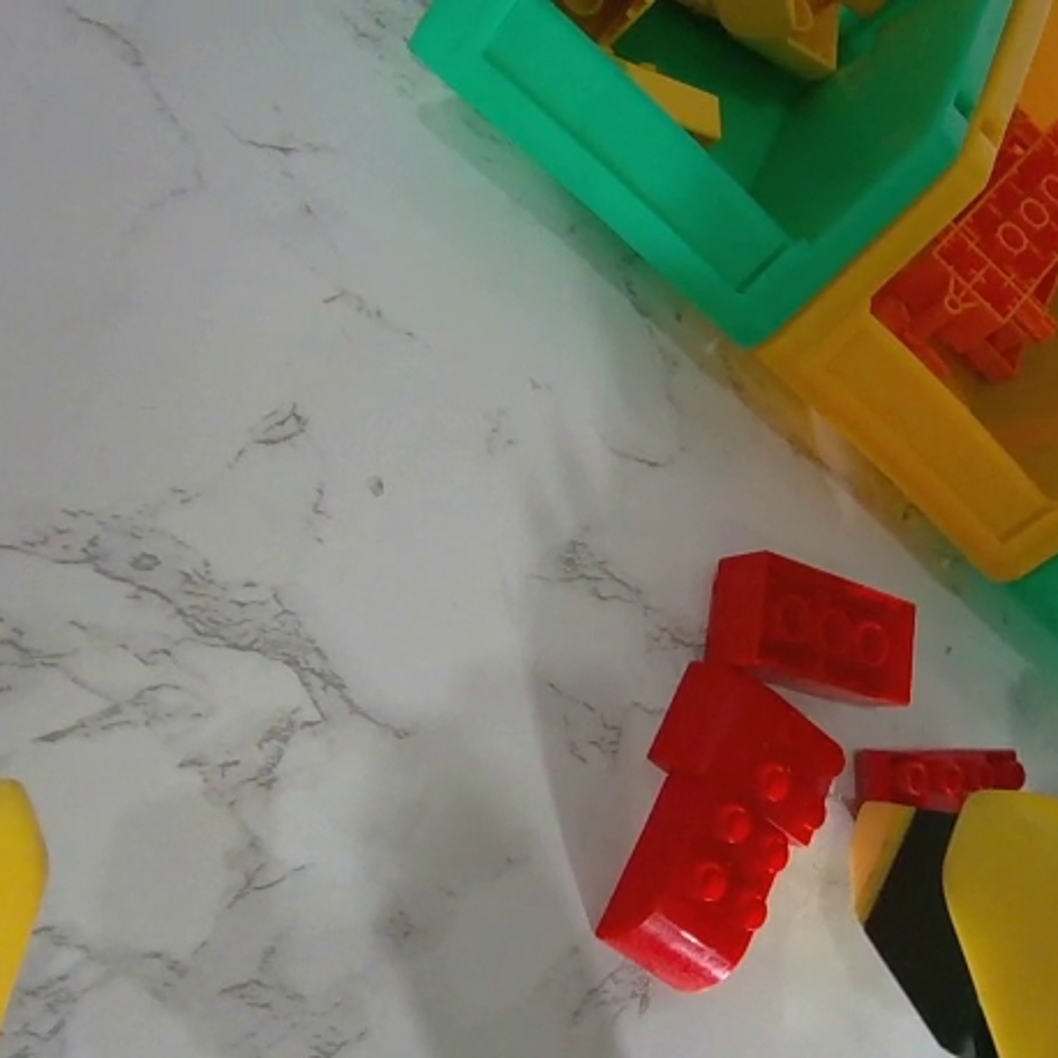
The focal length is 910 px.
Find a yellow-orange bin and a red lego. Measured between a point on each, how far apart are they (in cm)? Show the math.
Yellow-orange bin: pixel (1024, 463), depth ~ 29.6 cm
Red lego: pixel (798, 624), depth ~ 25.2 cm
Gap in the image plane ~ 10.3 cm
Depth gap = 29.6 - 25.2 = 4.4 cm
Distance = sqrt(gap in the image plane**2 + depth gap**2) = sqrt(10.3**2 + 4.4**2) = 11.2 cm
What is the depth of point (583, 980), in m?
0.230
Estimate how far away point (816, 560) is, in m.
0.290
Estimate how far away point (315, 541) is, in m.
0.212
